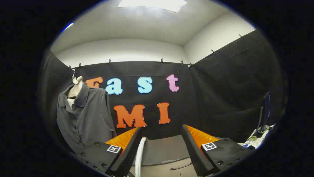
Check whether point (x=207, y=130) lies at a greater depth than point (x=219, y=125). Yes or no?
yes
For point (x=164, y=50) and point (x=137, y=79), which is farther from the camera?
point (x=164, y=50)
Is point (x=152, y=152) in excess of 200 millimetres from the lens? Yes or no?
yes
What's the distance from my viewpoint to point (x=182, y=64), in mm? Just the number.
1471
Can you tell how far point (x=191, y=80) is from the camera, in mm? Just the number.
1365
